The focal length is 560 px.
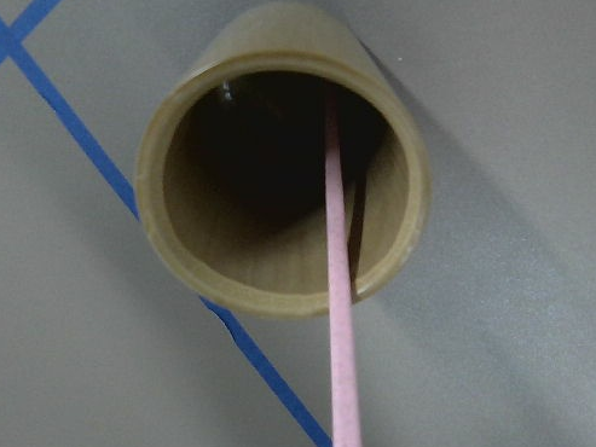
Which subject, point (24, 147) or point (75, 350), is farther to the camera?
point (75, 350)

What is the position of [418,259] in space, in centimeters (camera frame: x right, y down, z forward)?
(6.2, 1.8, 28.7)

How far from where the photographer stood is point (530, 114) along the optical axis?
262 mm

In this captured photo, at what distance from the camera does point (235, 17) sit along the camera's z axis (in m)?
0.275

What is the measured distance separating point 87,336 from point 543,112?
28.0 cm

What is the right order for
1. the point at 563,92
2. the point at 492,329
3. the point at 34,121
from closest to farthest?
the point at 563,92 < the point at 492,329 < the point at 34,121

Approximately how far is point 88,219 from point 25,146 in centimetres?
5.3

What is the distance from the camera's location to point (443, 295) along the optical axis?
0.950 feet

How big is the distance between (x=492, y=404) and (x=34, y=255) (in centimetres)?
27.4

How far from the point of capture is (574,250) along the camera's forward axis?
0.272 m

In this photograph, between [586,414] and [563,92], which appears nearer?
[563,92]

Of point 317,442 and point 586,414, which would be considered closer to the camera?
point 586,414

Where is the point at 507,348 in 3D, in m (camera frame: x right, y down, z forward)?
(0.109, 0.065, 0.290)

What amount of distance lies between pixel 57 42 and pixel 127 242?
0.112 meters

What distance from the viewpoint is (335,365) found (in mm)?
146

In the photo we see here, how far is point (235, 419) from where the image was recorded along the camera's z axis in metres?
0.331

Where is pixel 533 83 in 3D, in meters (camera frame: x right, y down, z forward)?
(0.108, -0.064, 0.258)

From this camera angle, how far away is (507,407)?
0.297m

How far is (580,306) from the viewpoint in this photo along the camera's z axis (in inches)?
10.95

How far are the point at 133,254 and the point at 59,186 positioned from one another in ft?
0.184

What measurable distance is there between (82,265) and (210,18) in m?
0.157

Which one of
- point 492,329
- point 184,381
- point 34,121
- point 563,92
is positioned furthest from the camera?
point 184,381

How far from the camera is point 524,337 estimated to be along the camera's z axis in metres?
0.287
